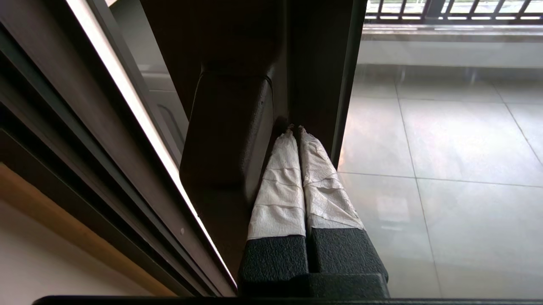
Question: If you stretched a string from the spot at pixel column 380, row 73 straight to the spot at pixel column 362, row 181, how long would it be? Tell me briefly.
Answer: Best guess: 0.85 m.

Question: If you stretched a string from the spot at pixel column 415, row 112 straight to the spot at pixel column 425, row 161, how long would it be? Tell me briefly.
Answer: Best guess: 0.34 m.

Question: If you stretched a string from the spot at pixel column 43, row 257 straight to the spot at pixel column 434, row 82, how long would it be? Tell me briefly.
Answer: Best guess: 1.99 m.

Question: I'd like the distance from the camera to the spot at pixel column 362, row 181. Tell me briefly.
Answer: 1.33 m.

